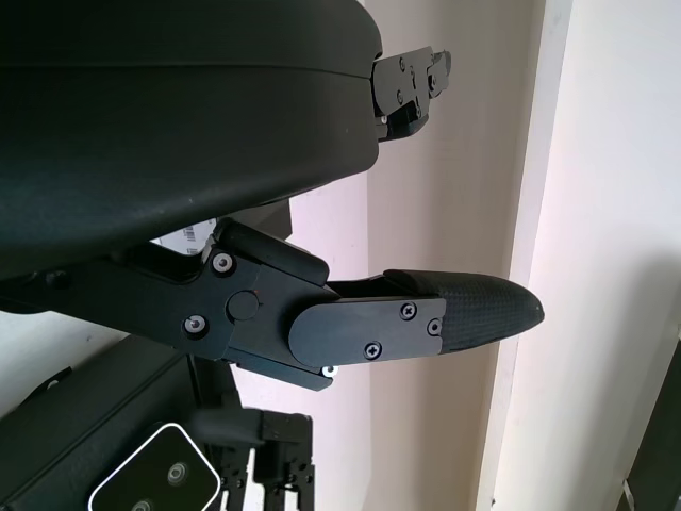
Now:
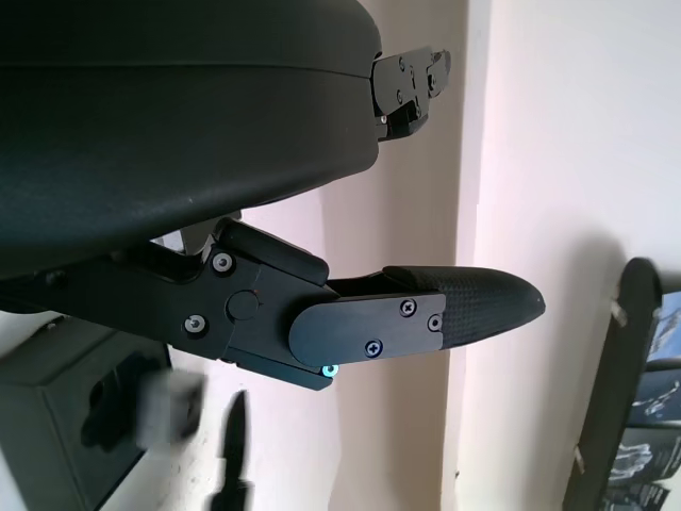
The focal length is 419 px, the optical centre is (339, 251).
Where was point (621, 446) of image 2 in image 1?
out of view
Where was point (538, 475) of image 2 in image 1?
[580, 508]
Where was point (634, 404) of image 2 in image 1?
out of view
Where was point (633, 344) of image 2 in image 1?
out of view
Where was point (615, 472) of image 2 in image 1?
out of view
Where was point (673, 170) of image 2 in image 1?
out of view
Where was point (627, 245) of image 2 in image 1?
out of view
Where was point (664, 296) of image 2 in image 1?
out of view
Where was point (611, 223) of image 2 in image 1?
out of view
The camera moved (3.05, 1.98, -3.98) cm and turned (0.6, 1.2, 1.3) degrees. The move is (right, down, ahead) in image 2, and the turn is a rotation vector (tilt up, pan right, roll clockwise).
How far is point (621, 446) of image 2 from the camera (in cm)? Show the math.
Same point in image 1: out of view, so can't triangulate
Depth by eye ~ 46.5 cm
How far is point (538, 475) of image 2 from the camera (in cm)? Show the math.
Same point in image 1: (580, 508)
Lens distortion: small
Without the rotation = (580, 508) rotated by (-0.6, -1.2, -1.3) degrees = (576, 506)
Parallax in x = 576 - 538 = 38 px
Pixels from centre = 576 - 339 = 237 px
Depth = (focal length * move right - pixels from centre * move ahead) / parallax = (419 * 3.05 - 237 * (-3.98)) / 38 = (1277.95 - (-943.26)) / 38 = 2221.21 / 38 = 58.5 cm
